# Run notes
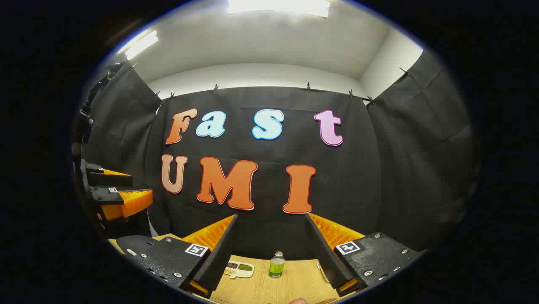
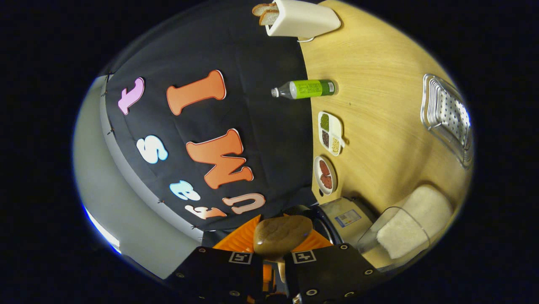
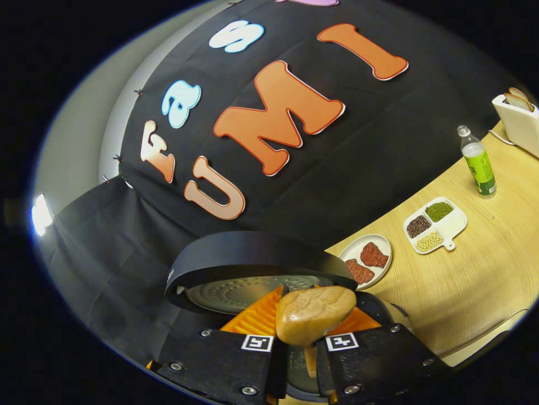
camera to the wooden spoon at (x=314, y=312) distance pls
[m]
0.071 m

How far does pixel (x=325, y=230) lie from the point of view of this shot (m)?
0.691 m

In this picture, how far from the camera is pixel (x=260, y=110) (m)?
0.506 m

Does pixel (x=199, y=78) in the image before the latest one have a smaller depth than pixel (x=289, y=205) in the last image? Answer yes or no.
yes

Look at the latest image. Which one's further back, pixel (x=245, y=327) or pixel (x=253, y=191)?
pixel (x=253, y=191)

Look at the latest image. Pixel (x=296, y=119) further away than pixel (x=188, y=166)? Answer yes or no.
no

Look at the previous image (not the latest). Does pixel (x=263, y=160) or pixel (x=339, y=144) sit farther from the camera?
pixel (x=263, y=160)

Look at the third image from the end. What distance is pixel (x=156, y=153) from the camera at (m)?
0.796 m

